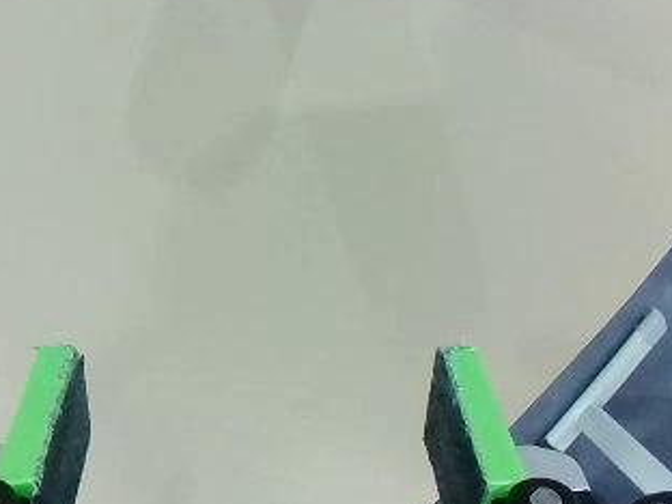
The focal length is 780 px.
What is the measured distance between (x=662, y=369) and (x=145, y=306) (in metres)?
1.474

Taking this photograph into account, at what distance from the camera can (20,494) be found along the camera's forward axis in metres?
0.095

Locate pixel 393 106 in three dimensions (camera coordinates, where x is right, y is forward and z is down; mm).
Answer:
(23, 307, -58)

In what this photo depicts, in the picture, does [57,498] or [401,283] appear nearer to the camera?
[57,498]

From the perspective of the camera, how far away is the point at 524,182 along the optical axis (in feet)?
1.098

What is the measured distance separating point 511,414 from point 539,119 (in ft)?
0.471

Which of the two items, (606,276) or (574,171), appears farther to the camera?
(606,276)

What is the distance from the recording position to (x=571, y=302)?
0.362 meters

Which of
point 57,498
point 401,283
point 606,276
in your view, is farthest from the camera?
point 606,276

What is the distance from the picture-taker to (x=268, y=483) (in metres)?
0.347

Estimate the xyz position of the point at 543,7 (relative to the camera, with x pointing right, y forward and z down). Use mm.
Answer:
(90, 312, -102)

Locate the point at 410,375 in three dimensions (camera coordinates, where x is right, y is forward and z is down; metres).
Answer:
(0.034, 0.349, 0.056)

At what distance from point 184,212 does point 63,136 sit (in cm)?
5.5

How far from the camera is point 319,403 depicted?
341 mm

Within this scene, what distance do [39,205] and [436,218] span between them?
162 mm

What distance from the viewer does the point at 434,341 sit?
34.7 cm

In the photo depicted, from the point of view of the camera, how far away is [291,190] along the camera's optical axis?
0.307 meters

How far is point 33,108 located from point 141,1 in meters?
0.057

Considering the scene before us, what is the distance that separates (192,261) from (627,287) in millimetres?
212

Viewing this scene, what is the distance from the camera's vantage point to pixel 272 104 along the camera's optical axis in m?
0.294

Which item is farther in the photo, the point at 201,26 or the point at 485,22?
the point at 485,22

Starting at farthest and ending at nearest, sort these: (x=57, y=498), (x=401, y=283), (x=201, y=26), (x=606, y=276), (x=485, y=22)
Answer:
(x=606, y=276)
(x=401, y=283)
(x=485, y=22)
(x=201, y=26)
(x=57, y=498)

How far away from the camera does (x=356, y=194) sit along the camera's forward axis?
31.5 cm
